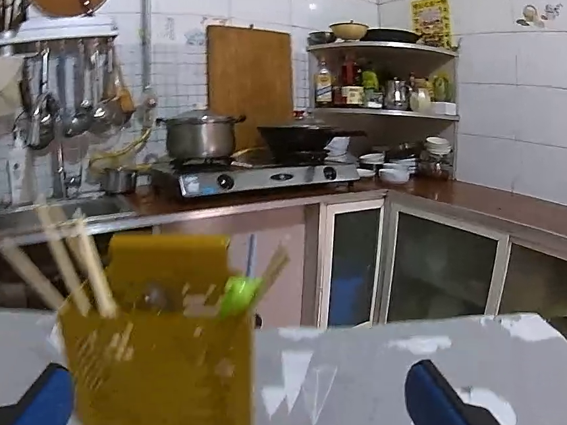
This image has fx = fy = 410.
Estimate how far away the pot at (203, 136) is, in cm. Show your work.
Real size ≈ 23.9 cm
Edges: (166, 137), (235, 137)
Size in pixels = 235 - 166 = 69 px
Depth = focal length * real size / size in pixels = 410 * 23.9 / 69 = 142.0 cm
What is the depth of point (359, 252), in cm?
153.6
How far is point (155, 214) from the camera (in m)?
1.128
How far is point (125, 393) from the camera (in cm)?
30.5
